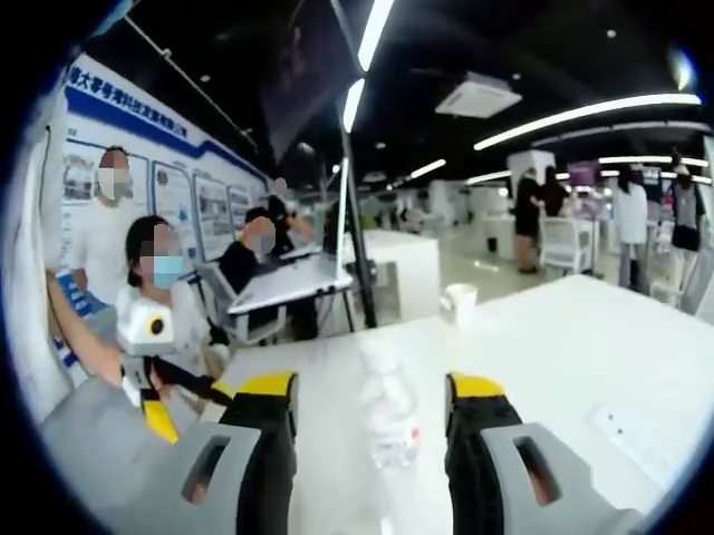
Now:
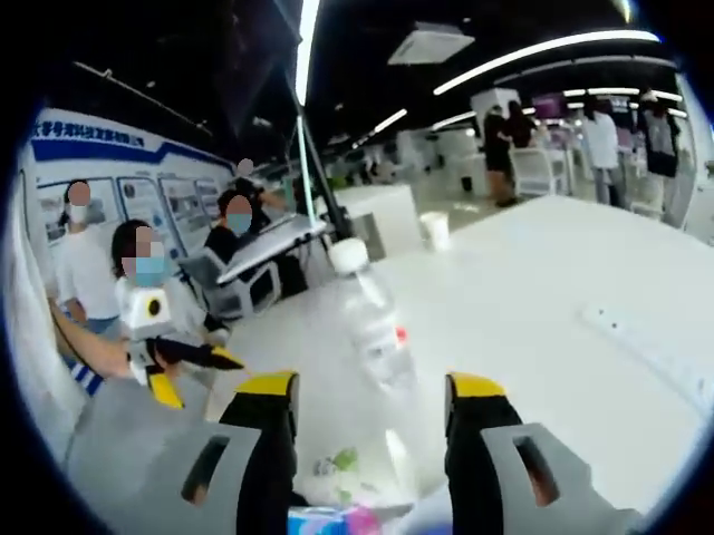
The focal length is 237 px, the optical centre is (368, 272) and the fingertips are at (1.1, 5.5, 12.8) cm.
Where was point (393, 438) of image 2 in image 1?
[386, 525]
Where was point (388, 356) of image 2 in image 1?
[397, 450]
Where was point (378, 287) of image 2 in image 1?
[402, 388]
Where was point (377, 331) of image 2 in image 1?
[391, 431]
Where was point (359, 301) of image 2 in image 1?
[379, 396]
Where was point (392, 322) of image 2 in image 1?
[408, 423]
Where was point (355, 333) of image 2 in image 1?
[368, 426]
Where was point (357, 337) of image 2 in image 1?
[370, 430]
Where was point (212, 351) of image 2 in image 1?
[211, 385]
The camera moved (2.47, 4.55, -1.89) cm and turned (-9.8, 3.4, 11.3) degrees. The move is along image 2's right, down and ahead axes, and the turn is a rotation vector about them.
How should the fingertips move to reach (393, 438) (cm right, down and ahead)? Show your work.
In image 1: (386, 525)
Lens distortion: too large to triangulate
Depth ≈ 14.9 cm
Right of the camera ≈ 1.9 cm
Down from the camera ≈ 12.9 cm
Offset = (right, down, depth) - fingertips = (1.9, 12.9, 14.9) - (1.1, 5.5, 12.8) = (0.8, 7.4, 2.1) cm
Would closing now pinch that exact spot? no
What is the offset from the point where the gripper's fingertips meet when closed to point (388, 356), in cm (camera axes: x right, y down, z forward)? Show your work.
In image 1: (397, 450)
Lens distortion: too large to triangulate
Depth ≈ 22.0 cm
Right of the camera ≈ 2.0 cm
Down from the camera ≈ 8.2 cm
Offset = (right, down, depth) - fingertips = (2.0, 8.2, 22.0) - (1.1, 5.5, 12.8) = (0.9, 2.7, 9.2) cm
Would closing now pinch that exact spot? no
